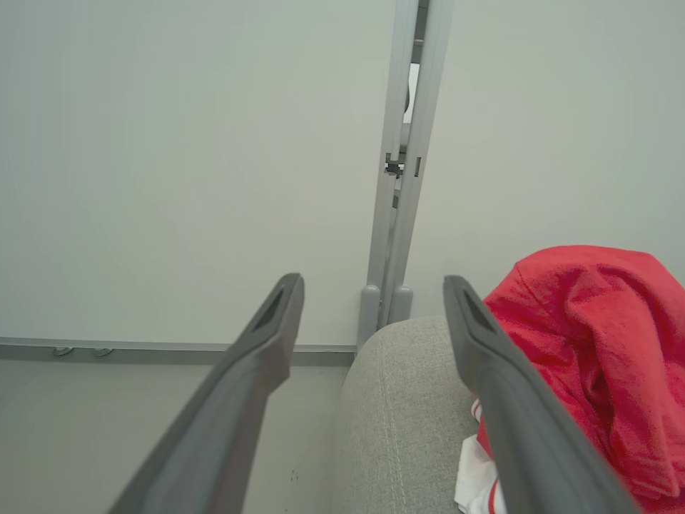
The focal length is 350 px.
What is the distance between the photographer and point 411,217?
24.77 inches

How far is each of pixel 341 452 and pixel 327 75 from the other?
50.3 cm

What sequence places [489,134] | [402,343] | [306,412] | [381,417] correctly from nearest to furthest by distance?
1. [381,417]
2. [402,343]
3. [489,134]
4. [306,412]

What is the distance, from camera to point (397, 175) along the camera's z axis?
600 mm

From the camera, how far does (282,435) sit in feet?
2.065

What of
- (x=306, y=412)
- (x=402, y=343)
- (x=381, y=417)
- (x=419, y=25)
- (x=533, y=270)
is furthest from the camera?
(x=306, y=412)

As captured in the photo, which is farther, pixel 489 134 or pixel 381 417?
pixel 489 134

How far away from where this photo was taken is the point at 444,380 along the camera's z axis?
324 millimetres

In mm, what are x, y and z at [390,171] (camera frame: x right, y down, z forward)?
(84, -146, 596)

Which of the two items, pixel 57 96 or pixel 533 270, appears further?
pixel 57 96

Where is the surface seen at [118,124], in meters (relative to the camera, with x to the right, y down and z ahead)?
(-0.343, -0.203, 0.544)

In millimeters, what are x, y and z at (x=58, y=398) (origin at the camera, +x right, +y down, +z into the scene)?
(-534, 268, 669)

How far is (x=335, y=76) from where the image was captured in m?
0.527

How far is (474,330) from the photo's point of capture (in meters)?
0.088

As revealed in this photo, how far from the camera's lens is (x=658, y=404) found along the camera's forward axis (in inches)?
6.47

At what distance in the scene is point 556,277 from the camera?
211 millimetres

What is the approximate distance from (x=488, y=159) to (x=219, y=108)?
1.460ft

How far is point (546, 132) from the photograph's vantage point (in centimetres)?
56.7

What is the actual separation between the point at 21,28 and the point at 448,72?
0.617m

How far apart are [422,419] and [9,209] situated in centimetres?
72.6

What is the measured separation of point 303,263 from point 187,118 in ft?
0.992

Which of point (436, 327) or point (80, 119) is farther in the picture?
point (80, 119)

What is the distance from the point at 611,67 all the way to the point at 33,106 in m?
0.898
